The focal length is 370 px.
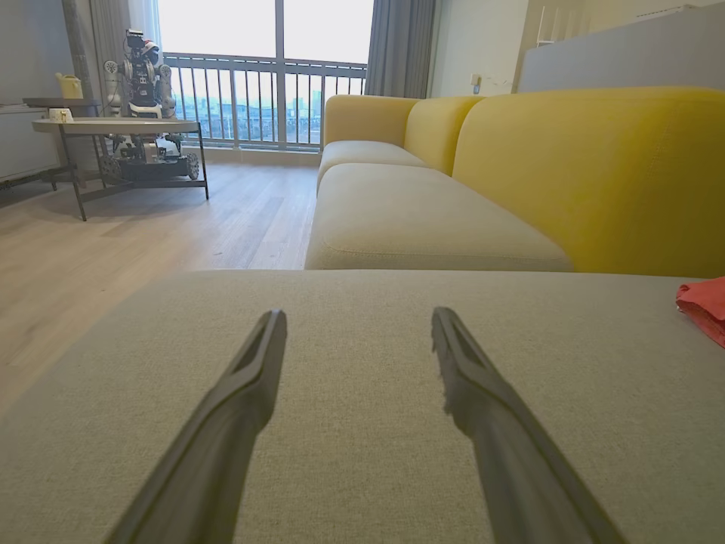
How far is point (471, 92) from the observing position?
239.6 centimetres

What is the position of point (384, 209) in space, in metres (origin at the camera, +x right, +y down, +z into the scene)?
(0.052, -0.151, 0.906)

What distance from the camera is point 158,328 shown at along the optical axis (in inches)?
14.88

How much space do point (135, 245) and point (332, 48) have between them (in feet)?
9.917

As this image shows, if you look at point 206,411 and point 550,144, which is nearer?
point 206,411

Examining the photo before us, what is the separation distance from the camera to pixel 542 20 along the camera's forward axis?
66.70 inches

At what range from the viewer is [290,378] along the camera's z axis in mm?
307

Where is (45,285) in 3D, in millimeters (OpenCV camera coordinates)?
(-1069, 46, 1195)

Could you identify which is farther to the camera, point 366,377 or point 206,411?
point 366,377

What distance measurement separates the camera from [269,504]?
0.701 feet

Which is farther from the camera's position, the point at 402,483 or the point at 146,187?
the point at 146,187

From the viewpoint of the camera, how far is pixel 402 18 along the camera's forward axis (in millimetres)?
3375

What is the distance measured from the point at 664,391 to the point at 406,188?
946 mm

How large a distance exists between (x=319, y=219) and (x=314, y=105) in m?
3.327

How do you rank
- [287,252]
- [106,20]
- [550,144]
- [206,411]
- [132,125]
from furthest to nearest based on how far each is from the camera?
[106,20]
[132,125]
[287,252]
[550,144]
[206,411]

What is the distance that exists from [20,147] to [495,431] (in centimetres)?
285.9

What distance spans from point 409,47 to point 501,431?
4000mm

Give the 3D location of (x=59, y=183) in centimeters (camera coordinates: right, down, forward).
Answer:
(-208.5, -60.8, 246.7)

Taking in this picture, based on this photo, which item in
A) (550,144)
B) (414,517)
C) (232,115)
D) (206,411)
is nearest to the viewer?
(206,411)

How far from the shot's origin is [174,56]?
3.562 metres

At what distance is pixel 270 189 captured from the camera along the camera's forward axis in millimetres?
2757

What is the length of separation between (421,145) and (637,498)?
2264mm

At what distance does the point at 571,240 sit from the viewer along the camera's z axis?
33.36 inches
